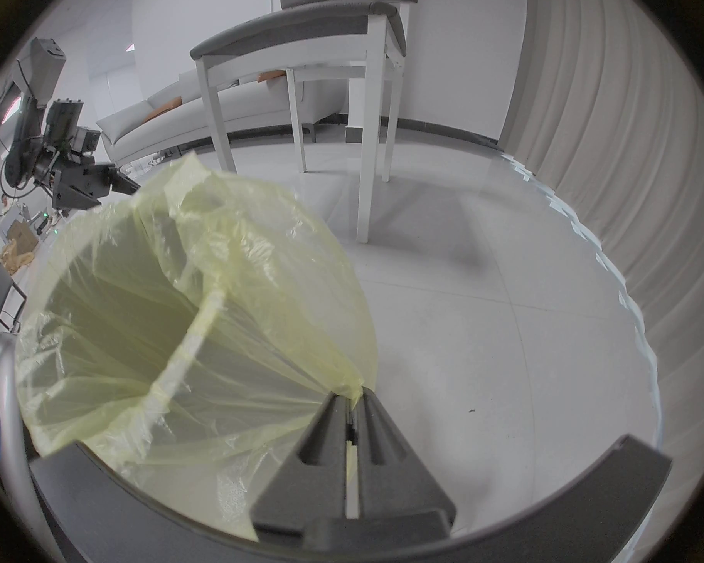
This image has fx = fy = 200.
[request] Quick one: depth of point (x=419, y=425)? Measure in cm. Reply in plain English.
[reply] The distance from the camera to point (x=419, y=425) is 22.5 centimeters.
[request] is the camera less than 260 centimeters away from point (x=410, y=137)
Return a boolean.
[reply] True
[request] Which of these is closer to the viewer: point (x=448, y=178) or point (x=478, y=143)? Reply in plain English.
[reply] Comparing point (x=448, y=178) and point (x=478, y=143), the smaller distance from the camera belongs to point (x=448, y=178).
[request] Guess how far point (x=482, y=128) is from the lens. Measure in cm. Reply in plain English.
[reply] The depth of point (x=482, y=128) is 127.4 centimeters.
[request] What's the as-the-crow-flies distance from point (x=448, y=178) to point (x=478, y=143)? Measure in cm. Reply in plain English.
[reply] From point (x=448, y=178) to point (x=478, y=143) it is 123.8 centimeters.
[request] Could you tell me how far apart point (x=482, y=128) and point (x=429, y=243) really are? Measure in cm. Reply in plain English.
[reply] The vector from point (x=482, y=128) to point (x=429, y=243) has a length of 175.0 centimeters.
